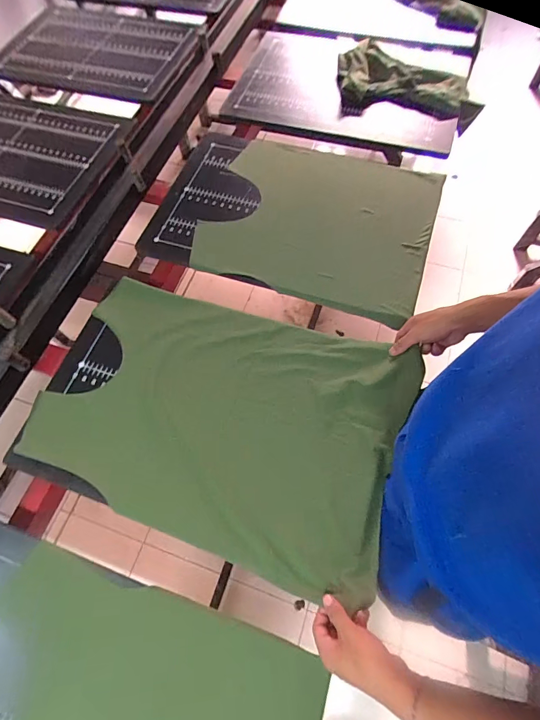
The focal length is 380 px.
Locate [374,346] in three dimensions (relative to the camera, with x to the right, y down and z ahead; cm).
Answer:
(18.7, -2.3, 67.2)

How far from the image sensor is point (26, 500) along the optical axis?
0.648 metres

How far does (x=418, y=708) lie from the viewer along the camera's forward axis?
38.2cm

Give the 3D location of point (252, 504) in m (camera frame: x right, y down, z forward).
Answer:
(-0.028, 0.231, 0.605)

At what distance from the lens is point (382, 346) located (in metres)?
0.669

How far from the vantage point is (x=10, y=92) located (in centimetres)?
168.9

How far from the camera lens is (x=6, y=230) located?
4.715ft

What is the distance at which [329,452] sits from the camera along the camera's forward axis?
623 millimetres

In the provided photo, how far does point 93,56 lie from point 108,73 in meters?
0.071

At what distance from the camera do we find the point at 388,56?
97.2cm

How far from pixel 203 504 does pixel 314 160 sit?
33.20 inches

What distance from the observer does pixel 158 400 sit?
0.680 metres

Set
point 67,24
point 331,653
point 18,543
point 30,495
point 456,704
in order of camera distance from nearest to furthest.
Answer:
point 456,704, point 331,653, point 18,543, point 30,495, point 67,24

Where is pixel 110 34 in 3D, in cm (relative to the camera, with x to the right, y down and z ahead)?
(-46.5, -94.9, 110.1)

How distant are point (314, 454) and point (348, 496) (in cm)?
8.3

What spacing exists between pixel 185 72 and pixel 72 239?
61.0cm

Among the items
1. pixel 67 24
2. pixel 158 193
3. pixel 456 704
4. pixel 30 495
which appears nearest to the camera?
pixel 456 704

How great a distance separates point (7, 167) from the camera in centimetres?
95.2

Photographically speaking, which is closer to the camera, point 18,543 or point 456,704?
point 456,704

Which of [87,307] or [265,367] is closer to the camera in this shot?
[265,367]

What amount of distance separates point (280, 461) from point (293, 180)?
73.1 cm

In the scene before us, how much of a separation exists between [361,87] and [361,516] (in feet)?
3.266

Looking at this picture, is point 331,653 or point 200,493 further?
point 200,493
